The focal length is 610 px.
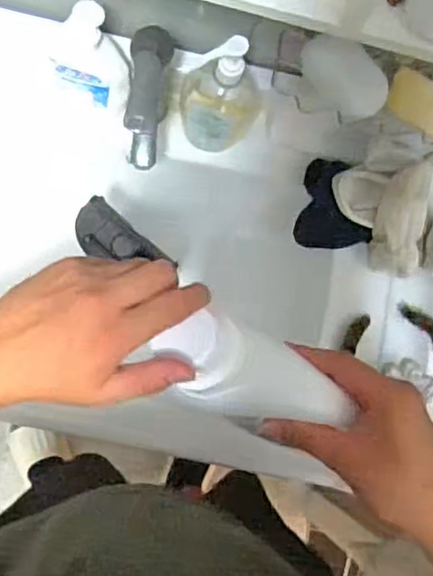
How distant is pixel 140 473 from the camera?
140.3cm

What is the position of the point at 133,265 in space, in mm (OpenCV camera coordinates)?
(-54, -15, 397)

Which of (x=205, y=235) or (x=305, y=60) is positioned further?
(x=205, y=235)

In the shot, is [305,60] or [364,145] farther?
[364,145]

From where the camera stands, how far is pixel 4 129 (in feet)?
2.600

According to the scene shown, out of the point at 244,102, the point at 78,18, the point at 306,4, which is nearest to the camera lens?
the point at 306,4

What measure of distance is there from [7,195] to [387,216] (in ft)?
1.621

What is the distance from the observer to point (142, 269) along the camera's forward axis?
393 mm

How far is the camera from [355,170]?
738 mm

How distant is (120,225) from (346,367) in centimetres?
34.3

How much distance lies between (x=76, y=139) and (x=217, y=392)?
0.519 meters

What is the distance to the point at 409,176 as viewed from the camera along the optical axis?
700 mm

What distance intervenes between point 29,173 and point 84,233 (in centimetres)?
19.5

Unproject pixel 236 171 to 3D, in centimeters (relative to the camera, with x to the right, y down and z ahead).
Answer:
(2.6, -15.7, 81.9)

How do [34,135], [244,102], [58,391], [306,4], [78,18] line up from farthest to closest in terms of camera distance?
[34,135] > [244,102] > [78,18] > [306,4] > [58,391]

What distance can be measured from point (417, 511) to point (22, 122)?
0.656m

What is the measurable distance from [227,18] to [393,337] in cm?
43.3

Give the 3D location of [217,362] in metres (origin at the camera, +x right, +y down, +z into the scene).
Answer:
(0.001, 0.051, 0.421)

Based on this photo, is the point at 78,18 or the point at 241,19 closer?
the point at 78,18

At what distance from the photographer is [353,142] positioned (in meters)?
0.729

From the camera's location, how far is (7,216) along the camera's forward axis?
0.823 m

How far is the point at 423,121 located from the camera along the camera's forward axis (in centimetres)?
67.2

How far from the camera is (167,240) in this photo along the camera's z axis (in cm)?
86.4
